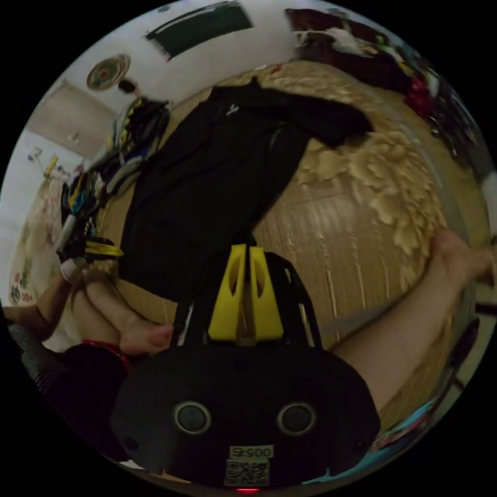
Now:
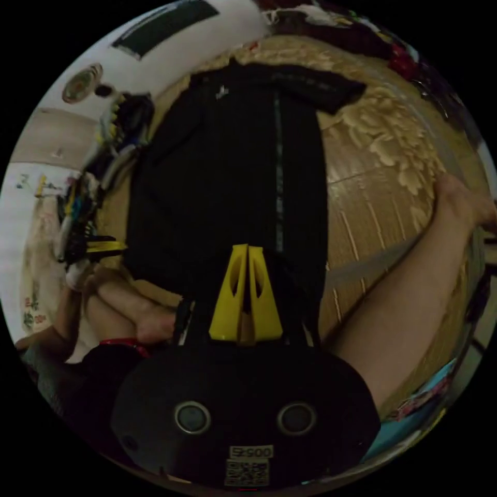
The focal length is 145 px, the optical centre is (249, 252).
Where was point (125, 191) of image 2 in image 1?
[127, 199]
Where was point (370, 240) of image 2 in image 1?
[352, 300]
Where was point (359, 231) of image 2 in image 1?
[341, 290]
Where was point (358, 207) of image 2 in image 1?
[345, 267]
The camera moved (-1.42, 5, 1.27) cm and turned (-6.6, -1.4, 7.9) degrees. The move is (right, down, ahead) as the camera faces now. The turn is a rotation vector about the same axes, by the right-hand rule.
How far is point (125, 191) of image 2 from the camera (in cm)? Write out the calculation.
Match in image 1: (127, 199)
Lens distortion: too large to triangulate
Estimated depth: about 43.1 cm
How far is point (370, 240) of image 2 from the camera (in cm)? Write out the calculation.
Match in image 1: (352, 300)
Lens distortion: too large to triangulate
Estimated depth: about 18.4 cm
